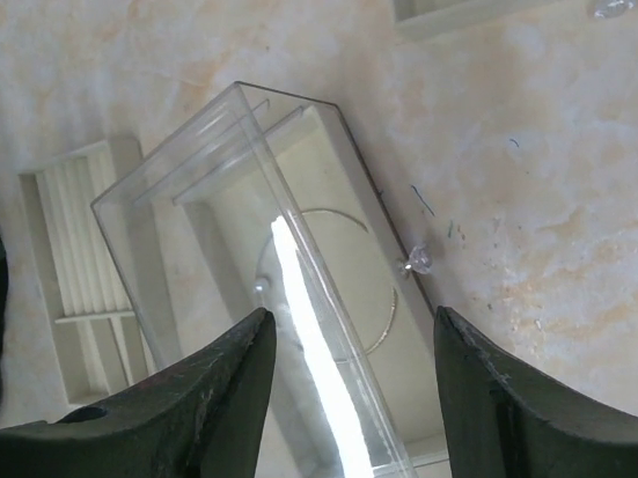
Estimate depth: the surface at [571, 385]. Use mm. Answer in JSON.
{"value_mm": 281}
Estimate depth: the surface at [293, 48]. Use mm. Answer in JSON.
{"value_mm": 353}
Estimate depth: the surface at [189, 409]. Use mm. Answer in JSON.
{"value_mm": 79}
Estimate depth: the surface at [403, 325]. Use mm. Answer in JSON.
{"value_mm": 334}
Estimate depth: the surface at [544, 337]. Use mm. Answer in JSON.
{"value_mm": 287}
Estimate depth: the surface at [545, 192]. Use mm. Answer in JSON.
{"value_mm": 278}
